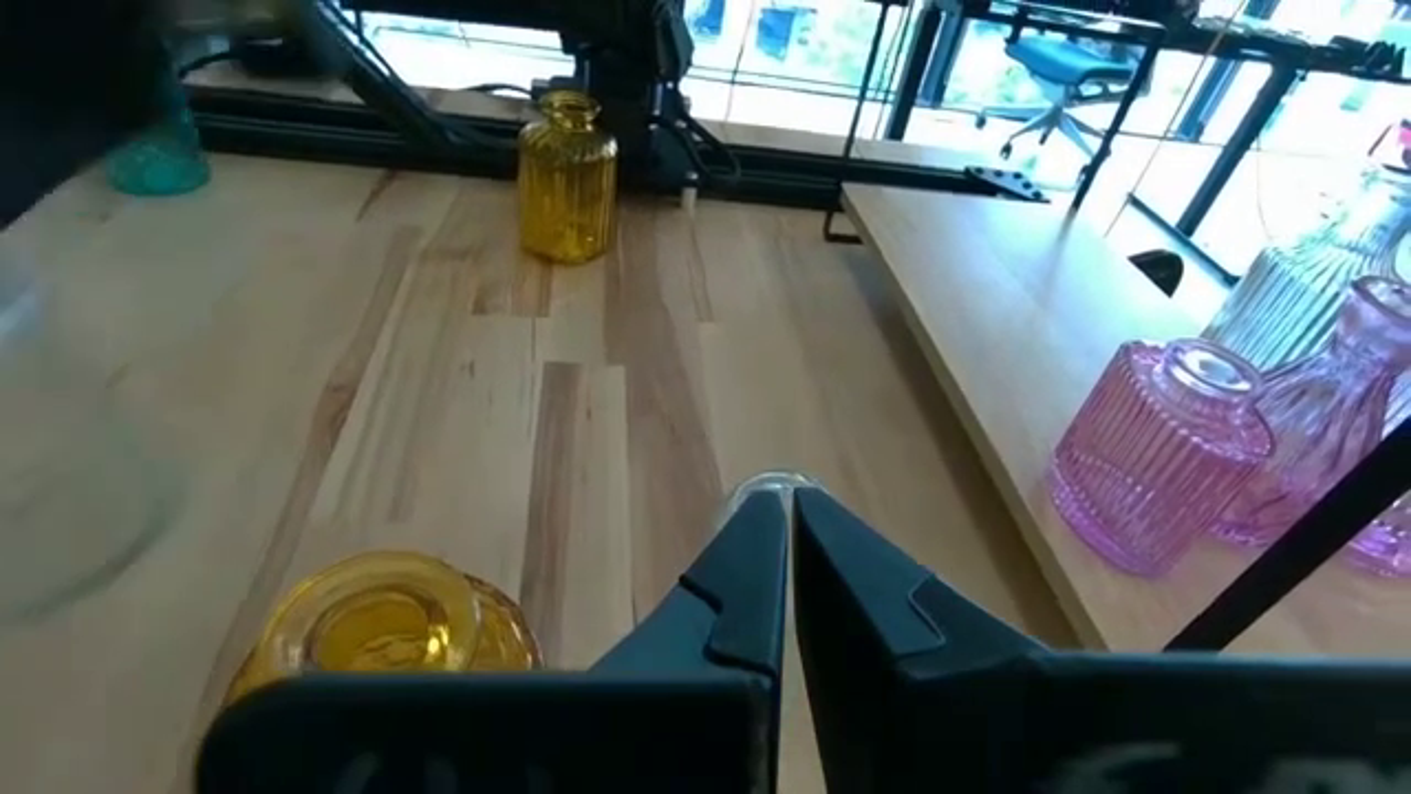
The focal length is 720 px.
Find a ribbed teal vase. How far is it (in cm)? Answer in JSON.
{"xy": [159, 166], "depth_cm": 44.7}
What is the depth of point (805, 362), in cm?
43.0
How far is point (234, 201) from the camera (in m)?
0.463
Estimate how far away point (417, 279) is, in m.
0.430
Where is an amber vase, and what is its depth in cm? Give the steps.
Position in the image: (565, 146)
Opposite edges: (567, 91), (567, 263)
Apparent size = 263 - 91 = 172 px
Physical size ≈ 10.4 cm
Distance = focal length * physical size / apparent size = 720 * 10.4 / 172 = 43.5 cm
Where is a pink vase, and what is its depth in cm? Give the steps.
Position in the image: (1169, 442)
Opposite edges: (1082, 536), (1233, 355)
Apparent size = sqrt((1233 - 1082)^2 + (536 - 355)^2) = 236 px
Physical size ≈ 8.7 cm
Distance = focal length * physical size / apparent size = 720 * 8.7 / 236 = 26.5 cm
